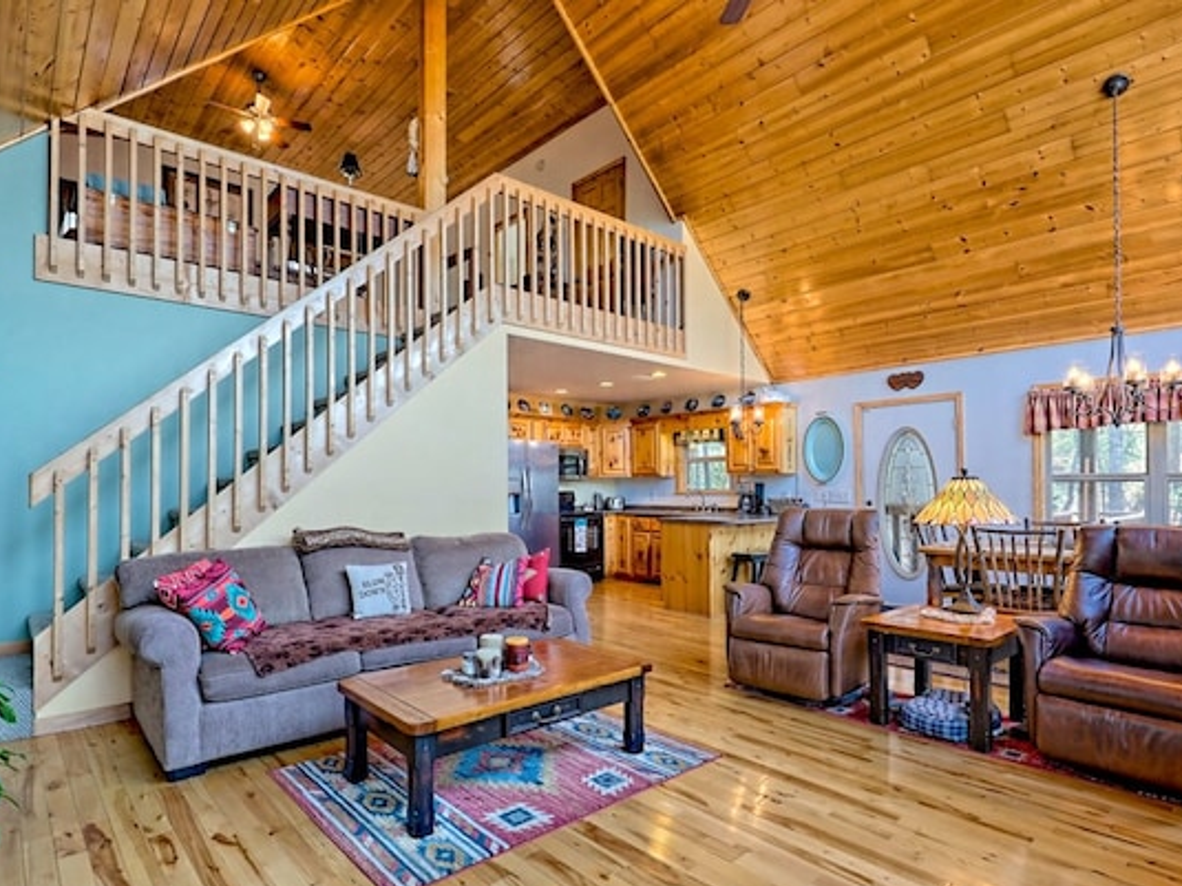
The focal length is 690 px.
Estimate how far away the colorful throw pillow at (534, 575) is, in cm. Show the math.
Edges: (543, 548), (539, 602)
Real size ≈ 34.2 cm
Size in pixels = √((543 − 539)² + (602 − 548)²) = 54 px
Distance = focal length × real size ÷ size in pixels = 690 × 34.2 ÷ 54 = 437.0 cm
